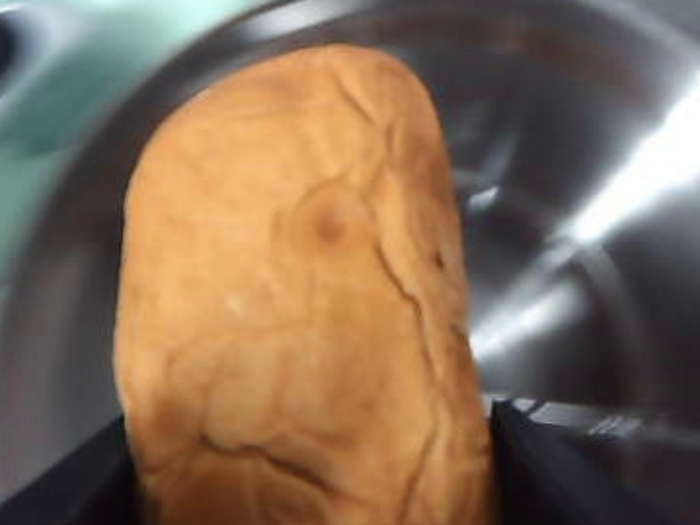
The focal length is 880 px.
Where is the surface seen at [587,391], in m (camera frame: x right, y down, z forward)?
(0.052, 0.028, 0.197)

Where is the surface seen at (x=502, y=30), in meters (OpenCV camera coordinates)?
(0.030, -0.046, 0.175)

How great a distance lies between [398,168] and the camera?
0.374 ft

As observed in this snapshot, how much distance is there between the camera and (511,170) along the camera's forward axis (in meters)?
0.19

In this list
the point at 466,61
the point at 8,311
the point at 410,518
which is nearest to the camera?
the point at 410,518

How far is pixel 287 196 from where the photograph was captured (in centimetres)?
11.1

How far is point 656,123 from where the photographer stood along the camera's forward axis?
17.1cm

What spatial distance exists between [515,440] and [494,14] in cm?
9.6

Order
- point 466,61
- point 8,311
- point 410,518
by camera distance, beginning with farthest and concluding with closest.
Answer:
point 466,61, point 8,311, point 410,518

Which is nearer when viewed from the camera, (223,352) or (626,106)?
(223,352)

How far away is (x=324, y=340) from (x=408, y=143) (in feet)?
0.10

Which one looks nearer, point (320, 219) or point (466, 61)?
point (320, 219)

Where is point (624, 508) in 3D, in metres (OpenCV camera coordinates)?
(0.028, 0.025, 0.093)

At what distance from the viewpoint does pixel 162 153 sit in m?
0.12

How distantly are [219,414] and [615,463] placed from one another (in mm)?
116

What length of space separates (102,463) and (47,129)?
131mm

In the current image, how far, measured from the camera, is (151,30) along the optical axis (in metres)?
0.23

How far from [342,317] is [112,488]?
0.108 ft

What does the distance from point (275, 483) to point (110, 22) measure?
0.537ft

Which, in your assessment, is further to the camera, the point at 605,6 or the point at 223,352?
the point at 605,6

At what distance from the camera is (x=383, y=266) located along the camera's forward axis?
0.11 m

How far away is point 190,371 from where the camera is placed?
0.349 ft

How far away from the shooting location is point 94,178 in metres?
0.17
